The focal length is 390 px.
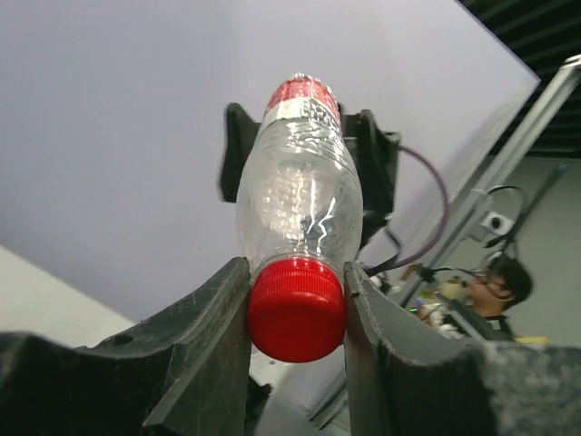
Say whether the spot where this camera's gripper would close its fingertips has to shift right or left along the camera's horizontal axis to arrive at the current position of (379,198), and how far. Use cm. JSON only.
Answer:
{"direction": "right", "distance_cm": 6.3}

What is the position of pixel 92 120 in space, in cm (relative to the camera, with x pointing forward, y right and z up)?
(75.1, -37.0, 18.2)

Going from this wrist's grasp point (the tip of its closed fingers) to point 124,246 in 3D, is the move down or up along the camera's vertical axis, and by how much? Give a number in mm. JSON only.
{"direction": "down", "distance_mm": 38}

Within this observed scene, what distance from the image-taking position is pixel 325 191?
0.149 metres

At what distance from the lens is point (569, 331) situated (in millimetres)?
2910

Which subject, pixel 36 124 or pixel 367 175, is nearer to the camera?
pixel 367 175

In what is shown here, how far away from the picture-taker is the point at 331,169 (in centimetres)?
15.8

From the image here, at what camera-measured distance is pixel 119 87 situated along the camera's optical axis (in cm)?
74.6

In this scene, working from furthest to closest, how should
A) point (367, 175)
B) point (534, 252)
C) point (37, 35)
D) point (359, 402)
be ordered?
point (534, 252), point (37, 35), point (367, 175), point (359, 402)

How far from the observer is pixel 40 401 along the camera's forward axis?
1.50 inches

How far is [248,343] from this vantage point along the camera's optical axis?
0.408ft

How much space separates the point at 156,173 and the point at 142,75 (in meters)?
0.181

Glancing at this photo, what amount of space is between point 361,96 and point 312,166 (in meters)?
0.688

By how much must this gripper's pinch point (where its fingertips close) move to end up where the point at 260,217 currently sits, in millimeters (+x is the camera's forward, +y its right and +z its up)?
(0, -14, 19)

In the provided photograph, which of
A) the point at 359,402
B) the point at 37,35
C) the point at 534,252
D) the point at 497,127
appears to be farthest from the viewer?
the point at 534,252

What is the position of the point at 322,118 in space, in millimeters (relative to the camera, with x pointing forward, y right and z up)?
(190, 16, 48)

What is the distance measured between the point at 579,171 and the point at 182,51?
14.944ft

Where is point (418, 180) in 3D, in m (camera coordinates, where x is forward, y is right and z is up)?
(0.873, 0.290, 0.085)

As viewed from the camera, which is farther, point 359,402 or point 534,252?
point 534,252

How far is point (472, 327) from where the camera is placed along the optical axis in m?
0.618

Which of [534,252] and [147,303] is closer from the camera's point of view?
[147,303]

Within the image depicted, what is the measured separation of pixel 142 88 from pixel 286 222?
0.710 metres

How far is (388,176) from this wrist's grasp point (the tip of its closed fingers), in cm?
17.4

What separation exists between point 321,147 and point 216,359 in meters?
0.105

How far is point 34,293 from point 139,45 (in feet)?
1.539

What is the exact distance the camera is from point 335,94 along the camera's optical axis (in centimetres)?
78.9

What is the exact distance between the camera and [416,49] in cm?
78.9
